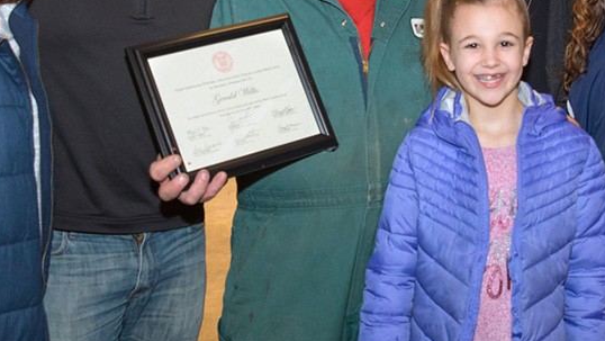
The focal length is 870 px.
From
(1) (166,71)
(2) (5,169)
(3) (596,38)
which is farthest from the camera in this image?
(3) (596,38)

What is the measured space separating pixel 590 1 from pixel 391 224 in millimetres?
822

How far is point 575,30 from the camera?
2183 mm

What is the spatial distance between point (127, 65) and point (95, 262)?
0.48 metres

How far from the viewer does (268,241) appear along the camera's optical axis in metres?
2.05

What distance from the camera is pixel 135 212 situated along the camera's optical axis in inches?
81.4

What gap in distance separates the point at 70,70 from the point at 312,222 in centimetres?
67

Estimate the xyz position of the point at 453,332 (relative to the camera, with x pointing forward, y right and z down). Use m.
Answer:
(1.87, 0.32, 0.34)

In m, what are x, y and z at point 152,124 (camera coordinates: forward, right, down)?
(1.79, -0.31, -0.10)

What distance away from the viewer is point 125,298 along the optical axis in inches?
83.8

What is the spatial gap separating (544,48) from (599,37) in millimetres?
301

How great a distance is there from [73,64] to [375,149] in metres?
0.74

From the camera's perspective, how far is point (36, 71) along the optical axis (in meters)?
1.69

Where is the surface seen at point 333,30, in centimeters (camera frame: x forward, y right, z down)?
(202, 7, -33)

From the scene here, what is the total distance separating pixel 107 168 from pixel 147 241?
0.68 ft

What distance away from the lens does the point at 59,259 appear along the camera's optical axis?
6.71 ft

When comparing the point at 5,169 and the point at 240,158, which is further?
the point at 240,158

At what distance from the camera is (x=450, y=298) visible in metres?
1.87

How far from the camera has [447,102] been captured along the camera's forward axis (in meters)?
1.90

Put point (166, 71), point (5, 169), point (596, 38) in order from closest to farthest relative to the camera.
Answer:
point (5, 169) < point (166, 71) < point (596, 38)

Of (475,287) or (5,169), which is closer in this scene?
(5,169)

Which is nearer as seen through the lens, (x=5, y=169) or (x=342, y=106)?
(x=5, y=169)

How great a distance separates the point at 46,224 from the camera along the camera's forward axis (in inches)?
68.2
